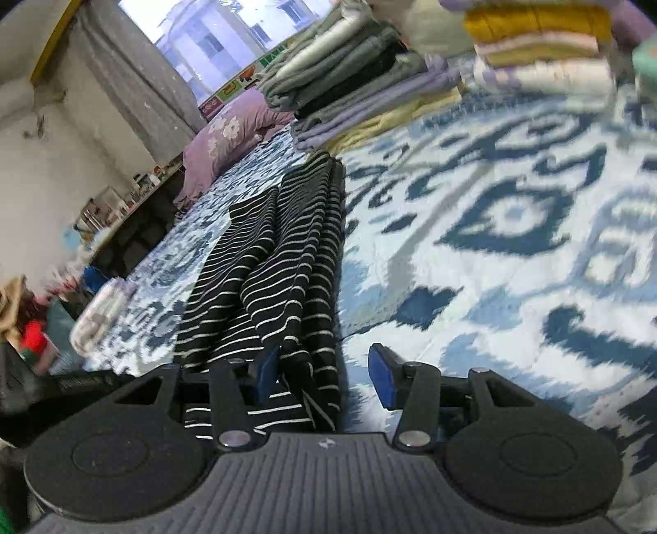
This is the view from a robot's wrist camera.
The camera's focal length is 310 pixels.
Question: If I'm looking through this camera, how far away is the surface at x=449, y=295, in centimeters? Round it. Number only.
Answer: 15

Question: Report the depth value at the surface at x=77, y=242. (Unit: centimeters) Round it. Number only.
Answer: 144

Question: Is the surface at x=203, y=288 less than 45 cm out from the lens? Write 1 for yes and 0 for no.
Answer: 1

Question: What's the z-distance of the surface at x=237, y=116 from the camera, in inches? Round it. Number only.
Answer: 46

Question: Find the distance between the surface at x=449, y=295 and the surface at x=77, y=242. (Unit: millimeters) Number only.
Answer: 2060

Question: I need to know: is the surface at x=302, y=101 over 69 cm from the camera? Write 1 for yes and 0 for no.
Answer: 0

